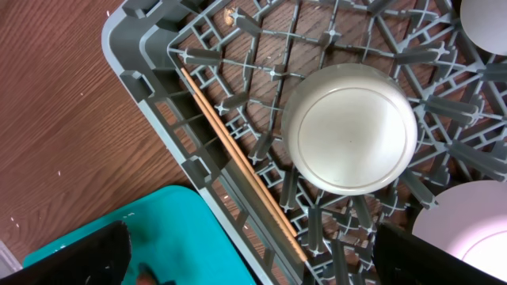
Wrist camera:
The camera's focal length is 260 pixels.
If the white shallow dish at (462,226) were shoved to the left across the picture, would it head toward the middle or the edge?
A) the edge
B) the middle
B)
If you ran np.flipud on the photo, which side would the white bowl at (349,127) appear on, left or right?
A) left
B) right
B)
